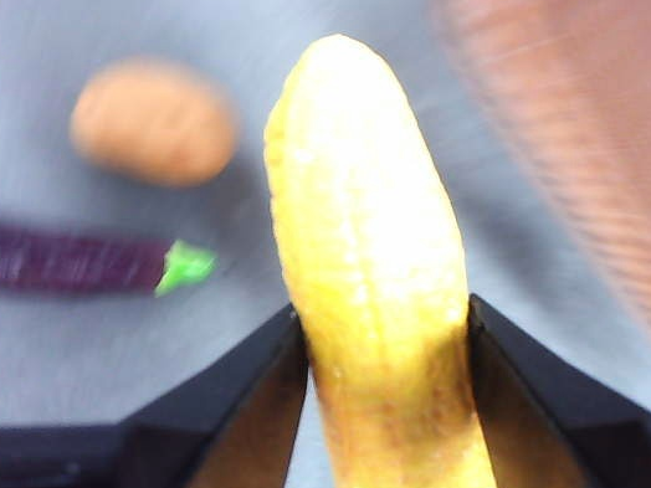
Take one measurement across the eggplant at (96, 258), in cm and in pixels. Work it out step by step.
Physical size ≈ 3.1 cm
Edges: (92, 292), (99, 236)
Size in pixels = sqrt((99 - 92)^2 + (292 - 236)^2) = 56 px
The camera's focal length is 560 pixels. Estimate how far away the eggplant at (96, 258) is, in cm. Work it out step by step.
Depth = focal length * physical size / size in pixels = 560 * 3.1 / 56 = 31.0 cm
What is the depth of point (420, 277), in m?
0.116
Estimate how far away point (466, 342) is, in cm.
13.0
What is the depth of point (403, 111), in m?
0.121
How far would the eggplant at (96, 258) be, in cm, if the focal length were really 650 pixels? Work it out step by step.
Depth = focal length * physical size / size in pixels = 650 * 3.1 / 56 = 36.0 cm
